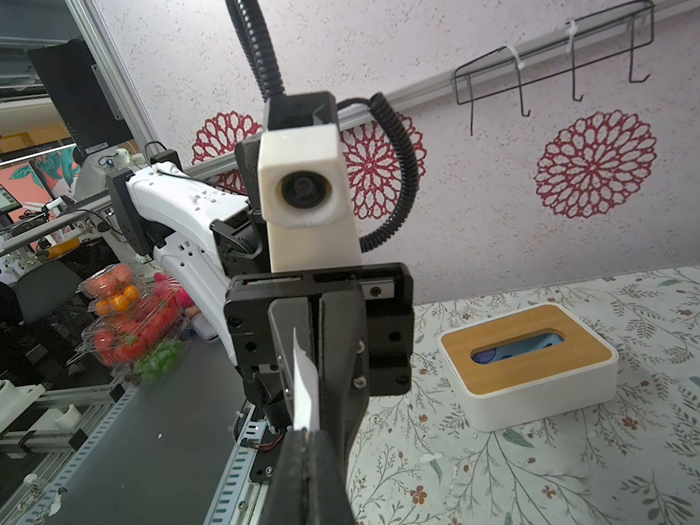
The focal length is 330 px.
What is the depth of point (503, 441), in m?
0.41
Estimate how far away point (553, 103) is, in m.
0.54
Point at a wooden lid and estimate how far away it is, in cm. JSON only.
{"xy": [579, 353], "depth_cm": 40.4}
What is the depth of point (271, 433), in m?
0.53
